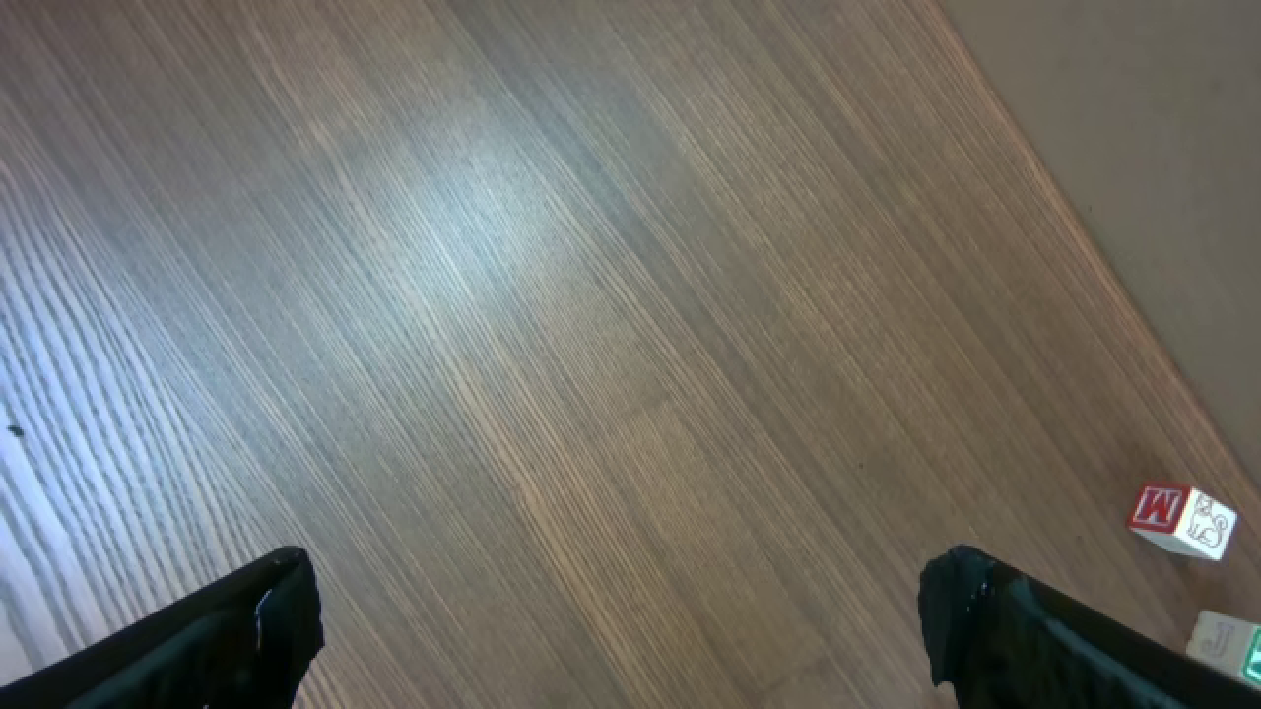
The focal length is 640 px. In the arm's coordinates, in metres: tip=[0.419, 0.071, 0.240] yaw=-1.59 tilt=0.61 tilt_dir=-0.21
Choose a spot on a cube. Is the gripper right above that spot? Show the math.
Cube: pixel (1179, 518)
Spot straight below the gripper: (567, 487)
Offset right in the picture: about 0.336 m
Offset up in the picture: about -0.017 m
Picture right, in the arm's axes = (cos(yaw), sin(yaw)) = (cos(-1.59), sin(-1.59)) = (-0.019, -1.000)
Picture up, in the arm's axes = (-sin(yaw), cos(yaw)) = (1.000, -0.019)
Move = offset right * picture right + offset up * picture up = 0.336 * (-0.019, -1.000) + (-0.017) * (1.000, -0.019) = (-0.023, -0.336) m
Goal = tip + move = (0.419, 0.071) + (-0.023, -0.336) = (0.396, -0.265) m
Distance to move = sqrt((-0.023)^2 + (-0.336)^2) = 0.337 m
Lined up (within 0.02 m)? 0.337 >= 0.02, so no
